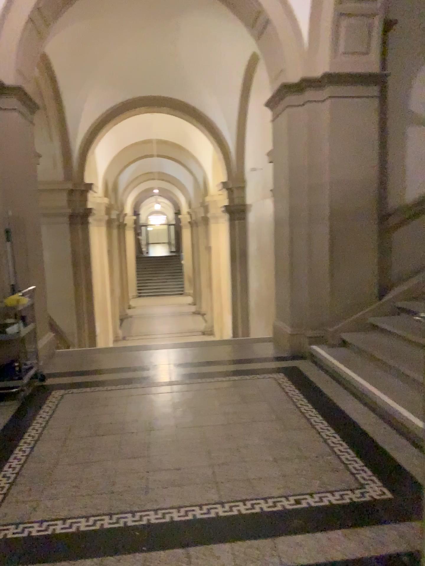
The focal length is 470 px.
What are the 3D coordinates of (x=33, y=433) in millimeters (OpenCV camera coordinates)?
(-1339, 1131, 3469)

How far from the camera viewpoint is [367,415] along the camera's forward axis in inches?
142

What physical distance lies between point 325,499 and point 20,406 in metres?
2.71

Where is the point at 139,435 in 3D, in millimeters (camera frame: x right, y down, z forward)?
(-534, 1116, 3373)

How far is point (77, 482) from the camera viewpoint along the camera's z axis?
2773 millimetres

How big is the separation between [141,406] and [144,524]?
161cm

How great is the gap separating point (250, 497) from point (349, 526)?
534mm

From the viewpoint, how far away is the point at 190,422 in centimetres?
358

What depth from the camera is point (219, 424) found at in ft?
11.6

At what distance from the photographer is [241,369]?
193 inches

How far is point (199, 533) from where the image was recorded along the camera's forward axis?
2.26 meters

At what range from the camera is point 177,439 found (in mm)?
3283

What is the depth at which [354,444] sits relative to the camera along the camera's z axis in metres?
3.13

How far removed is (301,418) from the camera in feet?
11.8

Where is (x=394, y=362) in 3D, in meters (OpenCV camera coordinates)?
(1.60, 0.72, 4.12)
